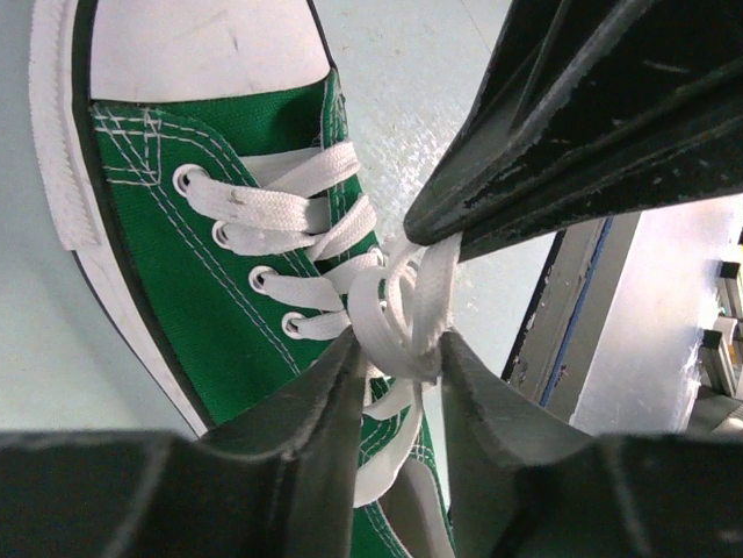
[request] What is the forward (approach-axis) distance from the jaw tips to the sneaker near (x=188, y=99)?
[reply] 1.4 inches
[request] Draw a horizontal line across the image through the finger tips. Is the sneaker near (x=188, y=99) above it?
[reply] yes
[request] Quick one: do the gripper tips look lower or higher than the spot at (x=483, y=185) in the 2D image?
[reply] lower
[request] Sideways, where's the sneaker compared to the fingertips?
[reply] left by 2.1 inches
